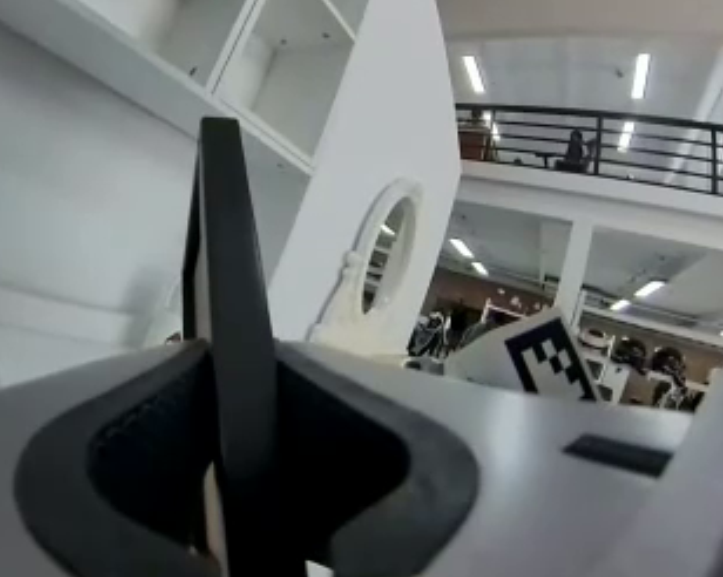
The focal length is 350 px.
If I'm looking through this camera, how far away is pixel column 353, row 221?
Close to 1384 millimeters.
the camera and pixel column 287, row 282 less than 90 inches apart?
Yes.
